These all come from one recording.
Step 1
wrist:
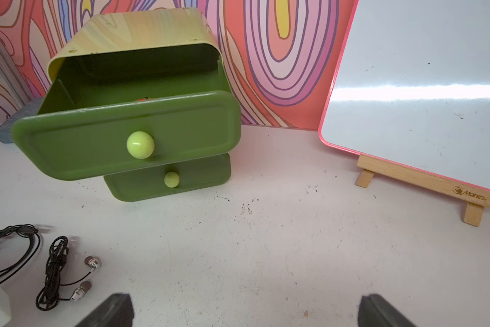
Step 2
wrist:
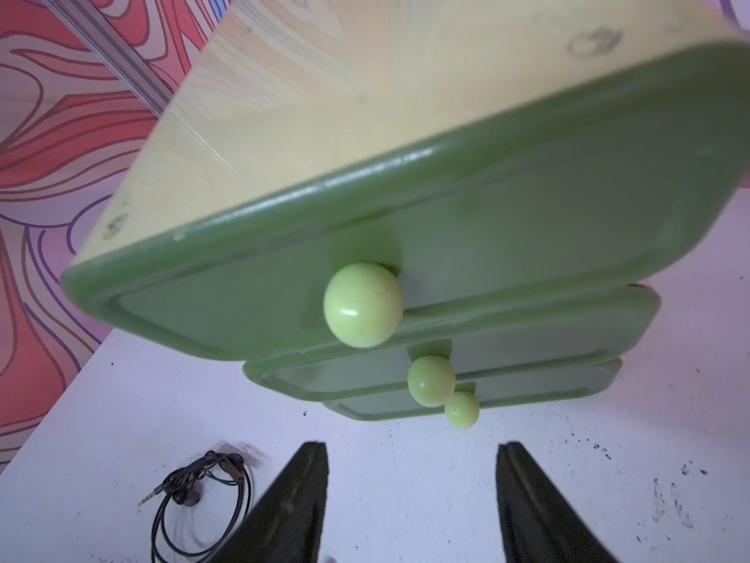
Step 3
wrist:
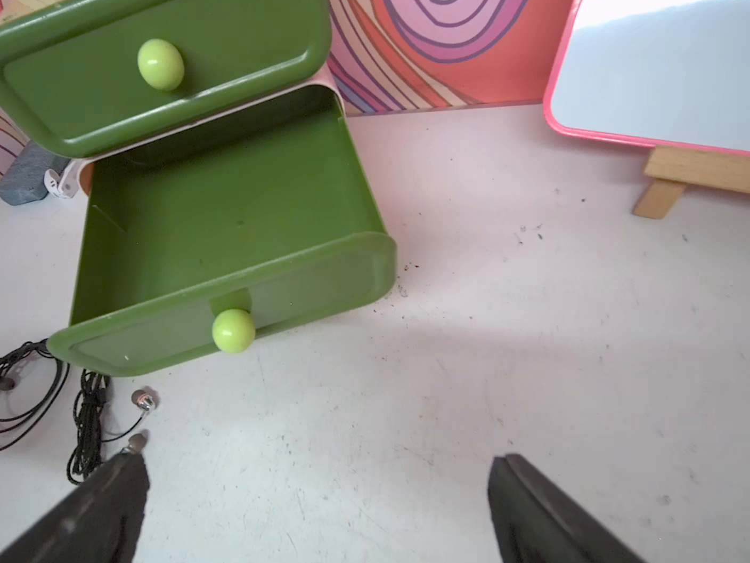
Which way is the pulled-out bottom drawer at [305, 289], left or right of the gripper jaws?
The pulled-out bottom drawer at [305, 289]? left.
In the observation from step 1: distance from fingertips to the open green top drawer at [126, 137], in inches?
That's about 8.0 in.
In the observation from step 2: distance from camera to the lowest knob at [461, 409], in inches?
8.1 in, roughly.
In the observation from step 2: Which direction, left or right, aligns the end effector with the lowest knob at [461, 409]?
Pretty sure it's right.
